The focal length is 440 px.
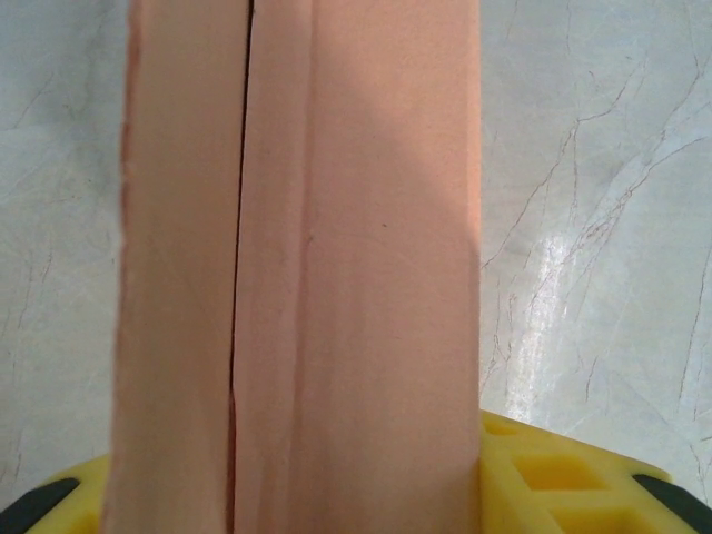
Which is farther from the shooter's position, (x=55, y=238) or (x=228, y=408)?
(x=55, y=238)

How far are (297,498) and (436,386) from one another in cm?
2.6

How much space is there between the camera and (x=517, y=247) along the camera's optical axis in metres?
0.179

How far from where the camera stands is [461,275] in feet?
0.219

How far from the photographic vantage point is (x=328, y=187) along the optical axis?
0.067 metres

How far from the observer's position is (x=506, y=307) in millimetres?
176

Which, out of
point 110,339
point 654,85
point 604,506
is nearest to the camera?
point 604,506

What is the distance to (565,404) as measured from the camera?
17.2 centimetres

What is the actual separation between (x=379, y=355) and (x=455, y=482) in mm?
22

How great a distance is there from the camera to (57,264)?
0.167 m

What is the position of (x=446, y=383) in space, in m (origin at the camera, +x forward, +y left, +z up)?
(0.065, -0.014, -0.017)

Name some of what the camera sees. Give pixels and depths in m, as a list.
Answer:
- paper box (335, 279): 0.066 m

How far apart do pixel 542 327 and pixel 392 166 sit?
0.135 metres

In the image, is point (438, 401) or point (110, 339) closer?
point (438, 401)

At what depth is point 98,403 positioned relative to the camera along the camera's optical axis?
0.161 meters

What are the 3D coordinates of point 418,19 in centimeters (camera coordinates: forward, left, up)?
(7.1, -1.1, 4.1)

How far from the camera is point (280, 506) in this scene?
0.063 metres
